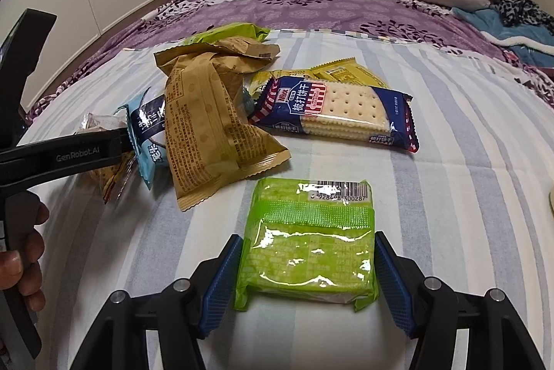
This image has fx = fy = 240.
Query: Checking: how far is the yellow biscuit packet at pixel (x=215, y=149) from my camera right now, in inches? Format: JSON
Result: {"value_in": 5.2}
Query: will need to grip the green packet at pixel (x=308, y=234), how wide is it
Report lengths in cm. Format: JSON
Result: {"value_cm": 5.9}
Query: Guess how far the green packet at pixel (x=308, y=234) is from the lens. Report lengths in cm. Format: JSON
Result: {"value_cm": 10.4}
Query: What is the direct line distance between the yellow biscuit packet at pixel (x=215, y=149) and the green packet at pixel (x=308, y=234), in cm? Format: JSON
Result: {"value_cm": 7.5}
